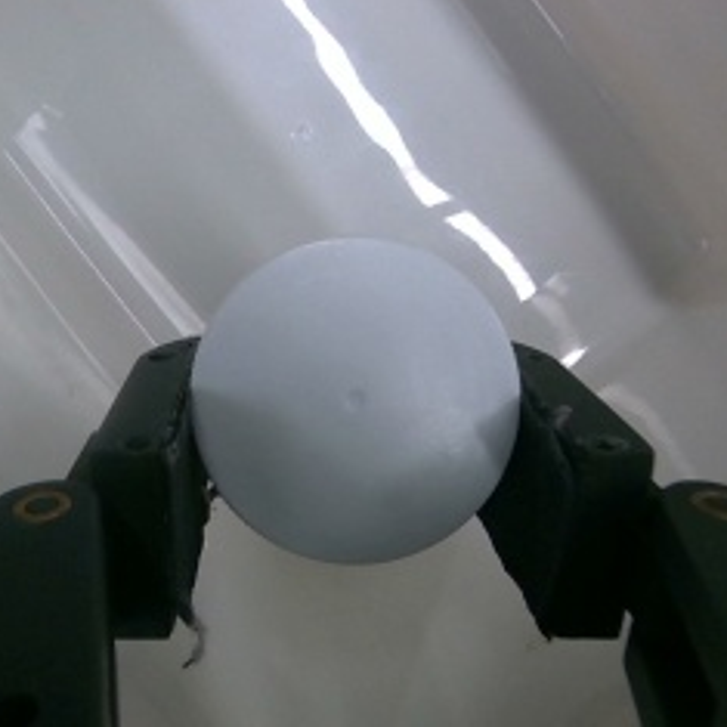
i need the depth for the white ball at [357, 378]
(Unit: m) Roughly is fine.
0.09m.
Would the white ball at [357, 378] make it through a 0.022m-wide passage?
No.
